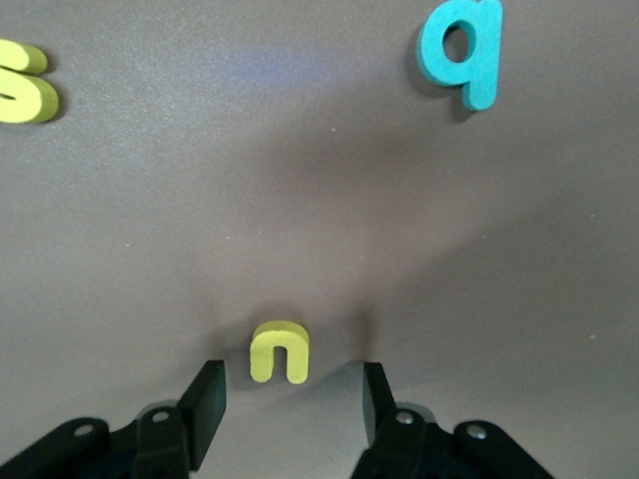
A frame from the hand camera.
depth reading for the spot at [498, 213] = 141 mm
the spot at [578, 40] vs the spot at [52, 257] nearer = The spot at [578, 40]
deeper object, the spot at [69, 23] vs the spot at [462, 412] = The spot at [462, 412]
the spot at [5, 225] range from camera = 142 mm
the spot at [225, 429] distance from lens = 169 mm
